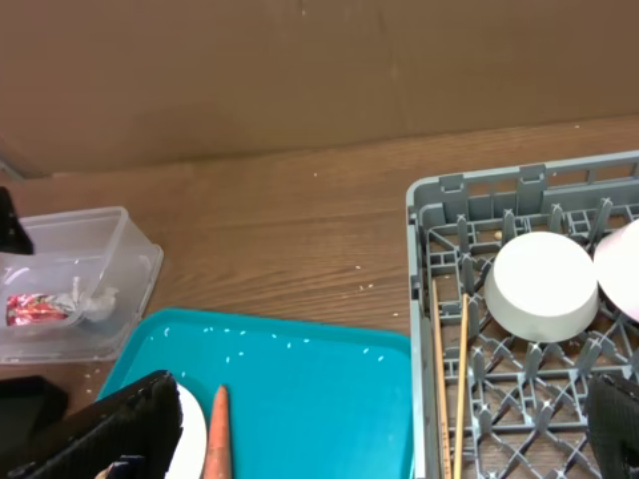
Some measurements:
[request] Where does the small white bowl at 539,281 sit laterally compared with the fingertips?
[reply] right 15.2 centimetres
[request] Along the gripper's forward direction, how far do the fingertips have left to the small white bowl at 539,281?
[reply] 30.0 centimetres
